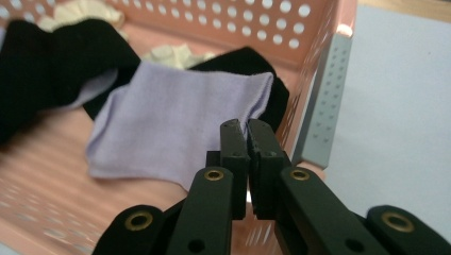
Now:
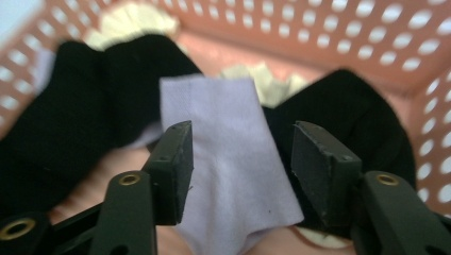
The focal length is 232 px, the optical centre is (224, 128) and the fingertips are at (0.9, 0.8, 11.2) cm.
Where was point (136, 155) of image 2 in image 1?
[75, 115]
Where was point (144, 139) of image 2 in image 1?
[80, 99]
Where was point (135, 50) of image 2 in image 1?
[78, 30]
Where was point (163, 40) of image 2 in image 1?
[102, 24]
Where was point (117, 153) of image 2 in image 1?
[58, 113]
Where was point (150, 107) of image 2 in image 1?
[86, 72]
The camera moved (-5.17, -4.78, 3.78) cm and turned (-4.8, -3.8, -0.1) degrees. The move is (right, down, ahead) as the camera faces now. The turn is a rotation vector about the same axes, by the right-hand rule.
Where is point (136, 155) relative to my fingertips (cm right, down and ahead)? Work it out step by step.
Same point in image 1: (75, 115)
Lens distortion: small
Without the rotation = (75, 115) rotated by (4.8, 3.8, 0.1) degrees = (95, 96)
Parallax in y = 96 - 155 = -59 px
Pixels from centre = 96 - 128 = -32 px
Depth = (focal length * move down - pixels from centre * move ahead) / parallax = (232 * (-4.78) - (-32) * 3.78) / (-59) = (-1108.96 - (-120.96)) / (-59) = -988 / (-59) = 16.7 cm
Right of the camera = (x - centre x) * depth / focal length = (136 - 224) * 16.7 / 232 = -6.3 cm
Down from the camera = (y - centre y) * depth / focal length = (155 - 128) * 16.7 / 232 = 1.9 cm
From the fingertips = (right, down, depth) - fingertips = (-6.3, 1.9, 16.7) - (0.9, 0.8, 11.2) = (-7.2, 1.1, 5.5) cm
Between the fingers? no
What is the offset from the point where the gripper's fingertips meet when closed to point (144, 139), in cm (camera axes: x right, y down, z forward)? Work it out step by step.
Same point in image 1: (80, 99)
Lens distortion: small
Without the rotation = (80, 99) rotated by (4.8, 3.8, 0.1) degrees = (99, 80)
Parallax in y = 80 - 139 = -59 px
Pixels from centre = 80 - 128 = -48 px
Depth = (focal length * move down - pixels from centre * move ahead) / parallax = (232 * (-4.78) - (-48) * 3.78) / (-59) = (-1108.96 - (-181.44)) / (-59) = -927.52 / (-59) = 15.7 cm
Right of the camera = (x - centre x) * depth / focal length = (144 - 224) * 15.7 / 232 = -5.4 cm
Down from the camera = (y - centre y) * depth / focal length = (139 - 128) * 15.7 / 232 = 0.7 cm
From the fingertips = (right, down, depth) - fingertips = (-5.4, 0.7, 15.7) - (0.9, 0.8, 11.2) = (-6.3, -0.1, 4.5) cm
Between the fingers? no
